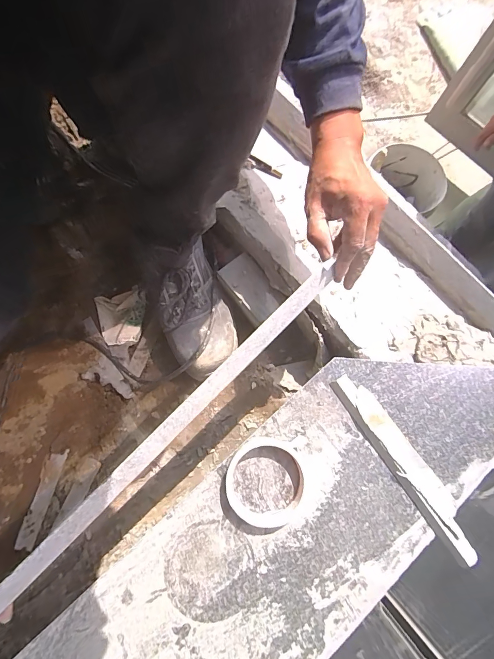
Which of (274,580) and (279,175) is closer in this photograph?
(274,580)

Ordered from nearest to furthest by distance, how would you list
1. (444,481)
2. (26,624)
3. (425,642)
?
1. (444,481)
2. (26,624)
3. (425,642)

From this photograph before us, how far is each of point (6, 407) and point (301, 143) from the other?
57.4cm

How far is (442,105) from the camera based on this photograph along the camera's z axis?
1.51 meters

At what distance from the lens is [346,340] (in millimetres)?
473

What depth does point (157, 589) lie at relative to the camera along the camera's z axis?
36.0 cm

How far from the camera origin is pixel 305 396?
0.41 m

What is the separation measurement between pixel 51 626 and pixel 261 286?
1.489 feet

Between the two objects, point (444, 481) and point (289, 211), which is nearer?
point (444, 481)

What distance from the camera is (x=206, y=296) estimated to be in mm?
523

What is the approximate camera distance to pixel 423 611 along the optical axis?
1.992 feet

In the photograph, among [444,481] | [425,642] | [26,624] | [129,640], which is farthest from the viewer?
[425,642]

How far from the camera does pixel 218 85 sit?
0.19m

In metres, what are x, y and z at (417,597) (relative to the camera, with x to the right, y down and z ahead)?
(0.312, 0.490, 0.636)

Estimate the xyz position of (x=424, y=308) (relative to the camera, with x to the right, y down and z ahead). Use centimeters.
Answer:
(24.5, -2.9, 48.1)

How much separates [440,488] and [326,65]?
450 millimetres

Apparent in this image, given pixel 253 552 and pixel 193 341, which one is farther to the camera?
pixel 193 341

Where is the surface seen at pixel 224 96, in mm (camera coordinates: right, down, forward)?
(-13, -132, 197)

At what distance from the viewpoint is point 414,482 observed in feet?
1.26

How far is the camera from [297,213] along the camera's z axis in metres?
0.51

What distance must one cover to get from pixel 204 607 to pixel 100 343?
388 mm

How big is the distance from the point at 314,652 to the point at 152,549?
0.20m

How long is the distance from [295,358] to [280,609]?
0.32 meters
